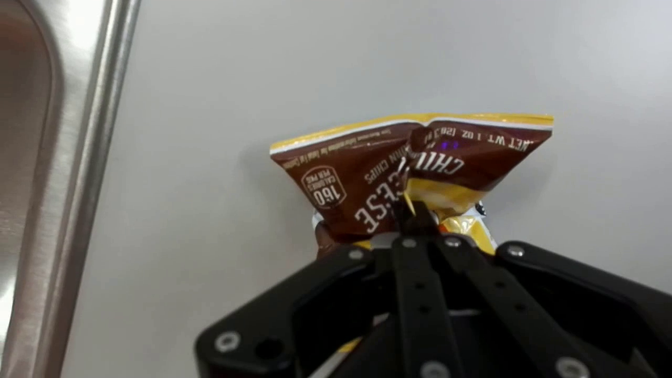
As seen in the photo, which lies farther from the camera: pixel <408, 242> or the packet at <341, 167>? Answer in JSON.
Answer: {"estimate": "packet at <341, 167>"}
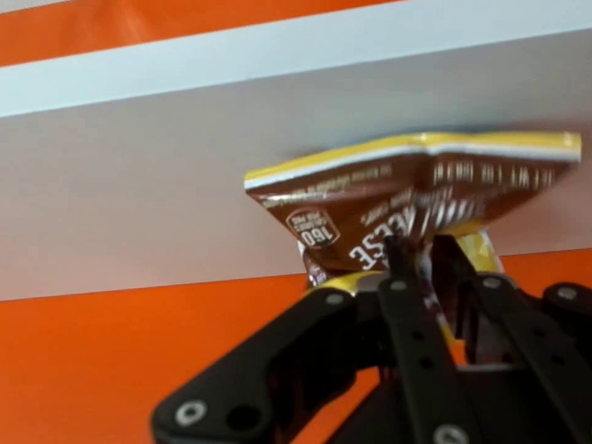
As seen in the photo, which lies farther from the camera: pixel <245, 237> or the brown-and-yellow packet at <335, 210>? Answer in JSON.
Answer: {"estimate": "pixel <245, 237>"}
